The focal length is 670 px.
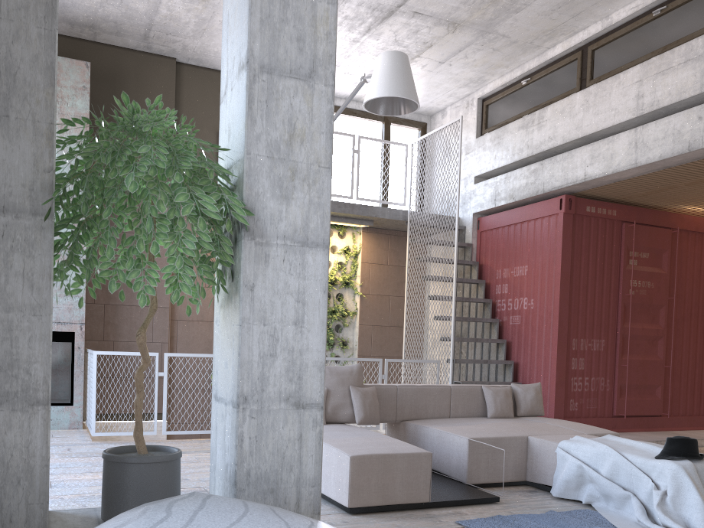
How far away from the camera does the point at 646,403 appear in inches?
362

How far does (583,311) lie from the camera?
350 inches

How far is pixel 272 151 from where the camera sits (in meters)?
3.02

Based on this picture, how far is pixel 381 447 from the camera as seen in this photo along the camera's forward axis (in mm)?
4728

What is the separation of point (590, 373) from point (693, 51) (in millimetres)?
3942

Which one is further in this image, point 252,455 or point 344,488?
point 344,488

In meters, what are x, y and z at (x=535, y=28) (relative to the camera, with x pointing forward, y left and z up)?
(8.78, -2.24, 2.84)

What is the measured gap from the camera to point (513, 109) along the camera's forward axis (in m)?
10.1

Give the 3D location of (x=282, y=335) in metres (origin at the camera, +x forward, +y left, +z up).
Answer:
(2.95, 0.31, -0.32)

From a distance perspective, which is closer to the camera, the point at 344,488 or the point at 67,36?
the point at 344,488

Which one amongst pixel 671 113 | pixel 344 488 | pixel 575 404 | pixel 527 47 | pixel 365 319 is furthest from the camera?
pixel 365 319

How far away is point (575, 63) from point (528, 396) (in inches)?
177

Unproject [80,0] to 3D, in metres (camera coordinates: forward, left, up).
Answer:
(8.49, 3.20, 3.07)

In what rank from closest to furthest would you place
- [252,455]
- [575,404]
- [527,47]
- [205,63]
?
[252,455] < [575,404] < [527,47] < [205,63]

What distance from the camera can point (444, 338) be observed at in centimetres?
924

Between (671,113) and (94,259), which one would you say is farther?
(671,113)

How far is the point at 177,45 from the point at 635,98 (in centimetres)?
588

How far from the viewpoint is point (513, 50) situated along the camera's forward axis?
9.41 meters

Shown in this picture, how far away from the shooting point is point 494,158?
10.2 metres

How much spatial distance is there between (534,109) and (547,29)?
1.10m

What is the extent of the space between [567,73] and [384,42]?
2387 mm

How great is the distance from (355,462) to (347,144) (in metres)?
7.61

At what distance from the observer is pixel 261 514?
2114 millimetres
